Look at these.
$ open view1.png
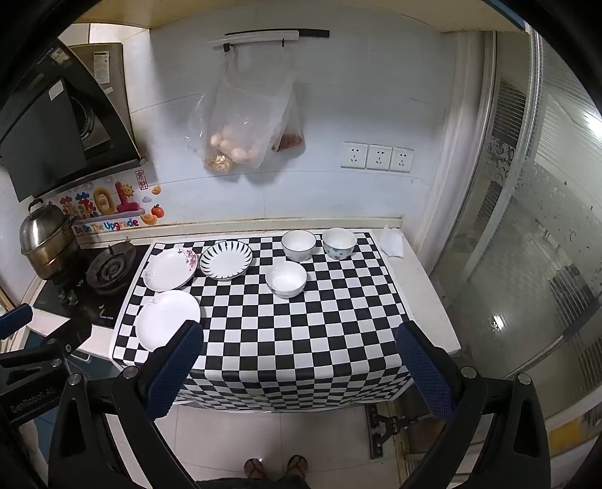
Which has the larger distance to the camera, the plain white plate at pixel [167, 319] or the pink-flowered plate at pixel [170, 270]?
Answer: the pink-flowered plate
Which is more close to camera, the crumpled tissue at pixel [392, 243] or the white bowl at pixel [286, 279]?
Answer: the white bowl
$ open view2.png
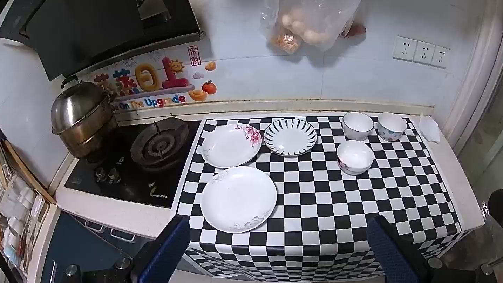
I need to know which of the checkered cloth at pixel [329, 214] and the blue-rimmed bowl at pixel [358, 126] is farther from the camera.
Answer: the blue-rimmed bowl
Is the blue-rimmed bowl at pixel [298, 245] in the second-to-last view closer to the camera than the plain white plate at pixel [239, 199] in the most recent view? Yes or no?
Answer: no
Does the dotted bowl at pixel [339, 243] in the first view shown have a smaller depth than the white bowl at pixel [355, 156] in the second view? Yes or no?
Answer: no
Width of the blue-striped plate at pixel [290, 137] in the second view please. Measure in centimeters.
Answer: 17.9cm
